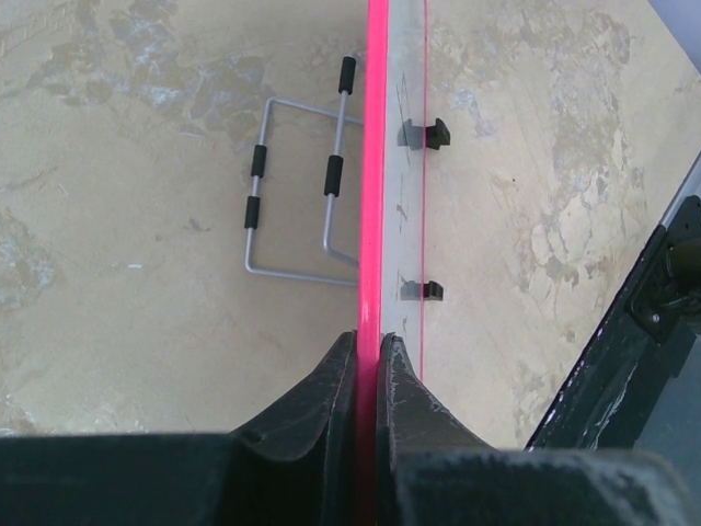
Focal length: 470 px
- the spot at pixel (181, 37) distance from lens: 40.1 centimeters
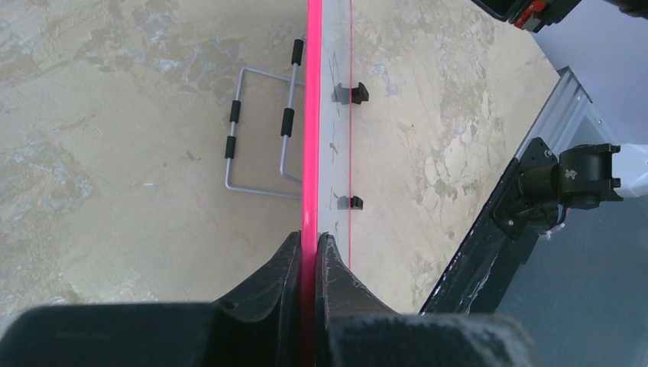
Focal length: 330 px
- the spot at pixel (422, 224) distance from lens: 49.2 centimeters
